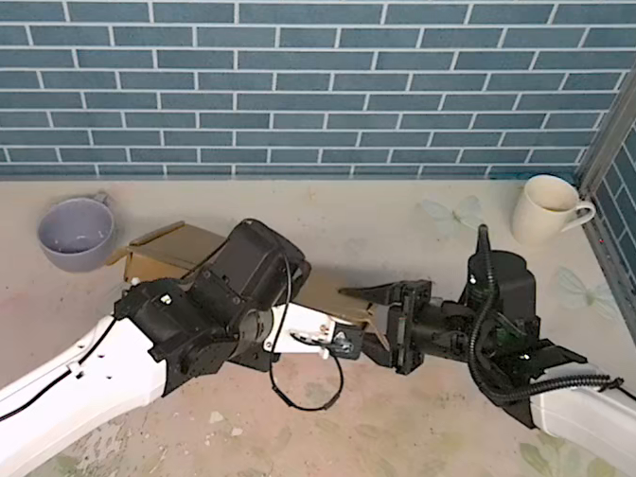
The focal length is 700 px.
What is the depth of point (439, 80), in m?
1.116
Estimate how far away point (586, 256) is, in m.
1.147
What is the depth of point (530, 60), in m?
1.100
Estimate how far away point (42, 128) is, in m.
1.197
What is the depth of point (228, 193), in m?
1.226
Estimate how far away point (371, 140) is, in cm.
121.5
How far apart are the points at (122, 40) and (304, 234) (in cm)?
42.8
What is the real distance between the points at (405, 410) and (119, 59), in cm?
67.4
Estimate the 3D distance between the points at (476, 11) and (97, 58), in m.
0.577
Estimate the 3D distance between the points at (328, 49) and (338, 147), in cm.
20.6
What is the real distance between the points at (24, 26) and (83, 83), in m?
0.128
